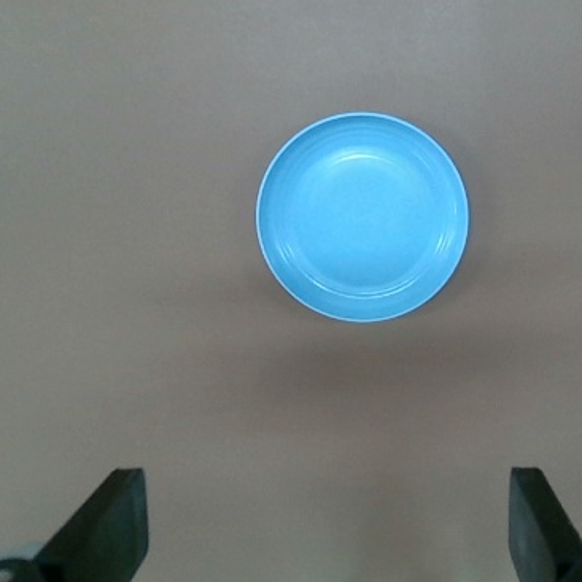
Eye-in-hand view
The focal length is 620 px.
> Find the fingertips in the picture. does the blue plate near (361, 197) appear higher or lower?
higher
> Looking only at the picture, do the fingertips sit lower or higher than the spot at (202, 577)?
higher
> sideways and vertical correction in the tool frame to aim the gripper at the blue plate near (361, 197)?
right by 3 mm and up by 73 mm
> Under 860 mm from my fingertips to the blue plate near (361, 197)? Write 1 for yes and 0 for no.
1
